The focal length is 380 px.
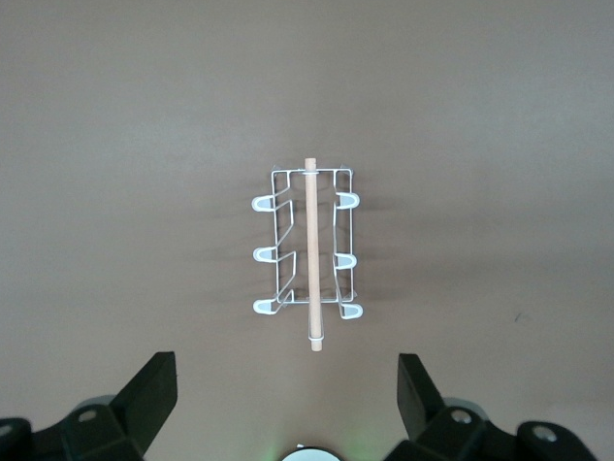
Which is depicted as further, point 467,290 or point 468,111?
point 467,290

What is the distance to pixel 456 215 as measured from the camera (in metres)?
0.644

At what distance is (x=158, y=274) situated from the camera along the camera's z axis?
0.672 metres

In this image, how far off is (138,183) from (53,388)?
43.1 centimetres

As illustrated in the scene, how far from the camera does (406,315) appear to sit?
0.674 meters

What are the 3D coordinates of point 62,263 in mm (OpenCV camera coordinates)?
(-439, 59, 673)

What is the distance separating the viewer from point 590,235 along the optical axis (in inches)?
25.35

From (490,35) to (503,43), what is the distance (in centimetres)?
2.6

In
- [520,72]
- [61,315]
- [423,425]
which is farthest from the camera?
[61,315]

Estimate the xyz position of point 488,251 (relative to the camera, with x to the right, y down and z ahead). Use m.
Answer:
(0.318, 0.037, 0.652)

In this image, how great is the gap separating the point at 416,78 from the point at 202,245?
458mm

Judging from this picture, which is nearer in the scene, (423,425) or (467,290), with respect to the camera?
(423,425)

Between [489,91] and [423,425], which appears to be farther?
[489,91]

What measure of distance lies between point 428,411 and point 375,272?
0.554 m

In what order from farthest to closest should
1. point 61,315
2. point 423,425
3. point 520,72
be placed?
point 61,315 > point 520,72 > point 423,425

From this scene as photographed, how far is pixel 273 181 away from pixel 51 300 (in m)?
0.463

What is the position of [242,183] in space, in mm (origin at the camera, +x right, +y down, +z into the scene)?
(-111, -79, 644)

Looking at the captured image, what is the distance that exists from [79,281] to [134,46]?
42.0cm

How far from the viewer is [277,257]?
2.167ft

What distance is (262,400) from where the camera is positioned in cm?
70.6

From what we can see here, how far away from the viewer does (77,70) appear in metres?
0.622

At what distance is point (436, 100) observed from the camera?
616mm

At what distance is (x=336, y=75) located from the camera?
0.614m
